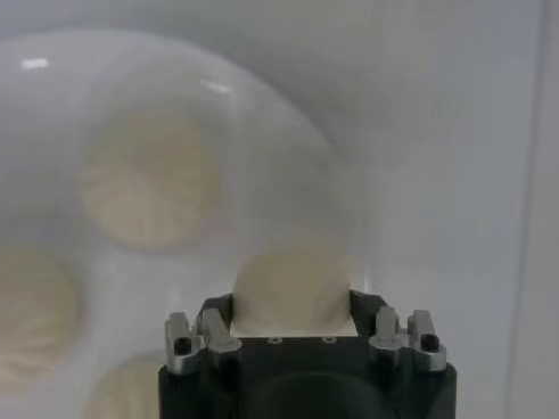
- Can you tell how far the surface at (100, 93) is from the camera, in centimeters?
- 22.3 centimeters, roughly.
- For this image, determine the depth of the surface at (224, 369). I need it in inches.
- Approximately 5.7 inches.
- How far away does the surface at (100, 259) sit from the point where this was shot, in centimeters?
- About 23.8 centimeters.
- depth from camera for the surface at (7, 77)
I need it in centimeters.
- The depth is 20.3 centimeters.
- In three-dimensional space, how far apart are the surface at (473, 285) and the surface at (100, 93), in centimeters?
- 33.6 centimeters or so.
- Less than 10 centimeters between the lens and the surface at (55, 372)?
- No
